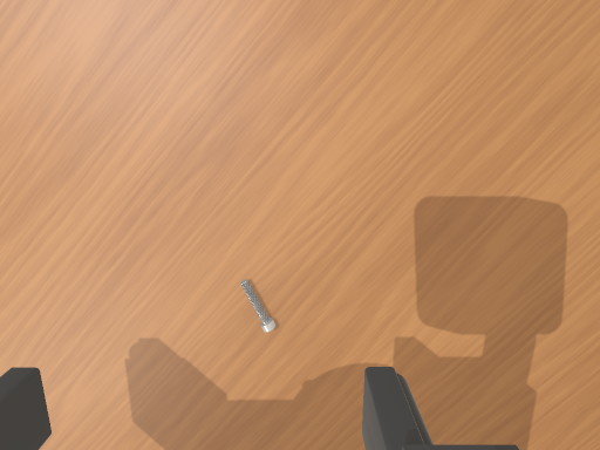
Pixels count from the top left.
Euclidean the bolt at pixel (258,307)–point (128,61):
3.4 inches
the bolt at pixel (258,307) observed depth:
5.0 inches
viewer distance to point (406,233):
5.0 inches
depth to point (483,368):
5.5 inches
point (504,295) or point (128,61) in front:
point (128,61)
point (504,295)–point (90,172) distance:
5.7 inches
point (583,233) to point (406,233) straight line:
2.4 inches
